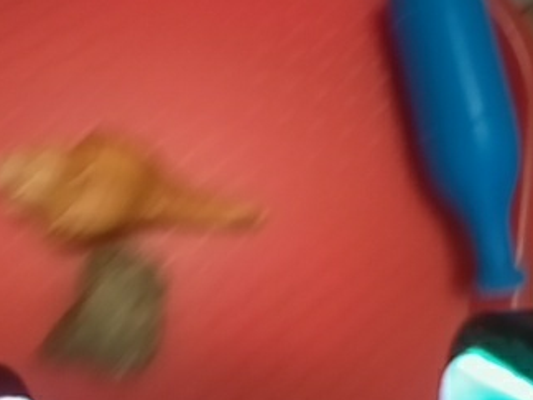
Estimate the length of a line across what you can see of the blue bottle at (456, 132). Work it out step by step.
Actual span ≈ 3.3 cm
Edges: (418, 142), (515, 119)
Span in the image = √((515 − 418)² + (142 − 119)²) = 100 px
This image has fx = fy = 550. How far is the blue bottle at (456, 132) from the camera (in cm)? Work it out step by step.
Distance = focal length × actual span ÷ span in the image = 550 × 3.3 ÷ 100 = 18.1 cm
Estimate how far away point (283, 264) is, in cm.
18.4
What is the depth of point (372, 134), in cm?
19.8
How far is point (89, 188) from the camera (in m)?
0.147
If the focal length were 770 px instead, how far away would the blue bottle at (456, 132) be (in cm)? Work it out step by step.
Distance = focal length × actual span ÷ span in the image = 770 × 3.3 ÷ 100 = 25.4 cm
